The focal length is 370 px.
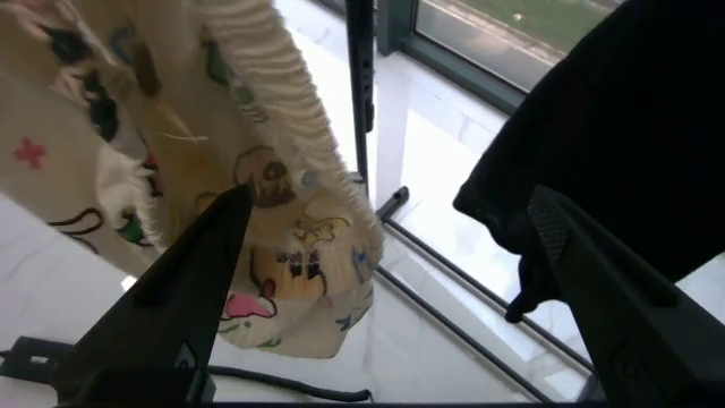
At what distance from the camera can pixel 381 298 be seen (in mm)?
1064

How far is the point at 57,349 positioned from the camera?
1.045 metres
